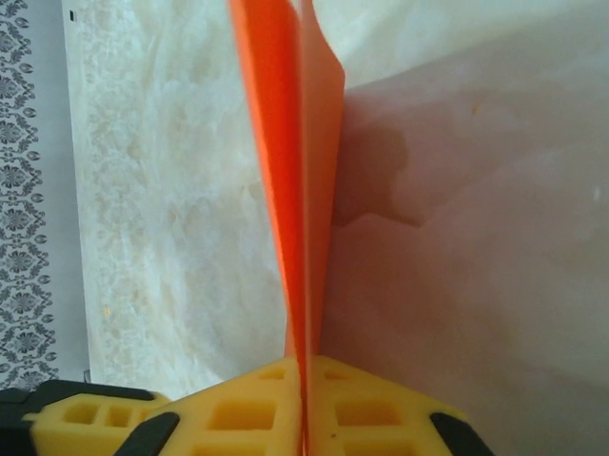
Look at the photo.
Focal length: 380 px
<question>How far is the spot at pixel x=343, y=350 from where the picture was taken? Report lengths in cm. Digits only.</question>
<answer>12</answer>
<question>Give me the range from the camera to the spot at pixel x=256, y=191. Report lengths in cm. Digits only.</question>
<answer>15</answer>
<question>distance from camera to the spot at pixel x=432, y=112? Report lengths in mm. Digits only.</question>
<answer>87</answer>
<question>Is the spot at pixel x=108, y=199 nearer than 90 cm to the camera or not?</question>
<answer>yes</answer>
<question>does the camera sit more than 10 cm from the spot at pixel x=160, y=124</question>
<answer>yes</answer>
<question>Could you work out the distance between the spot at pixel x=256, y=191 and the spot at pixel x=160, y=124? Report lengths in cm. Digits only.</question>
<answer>12</answer>
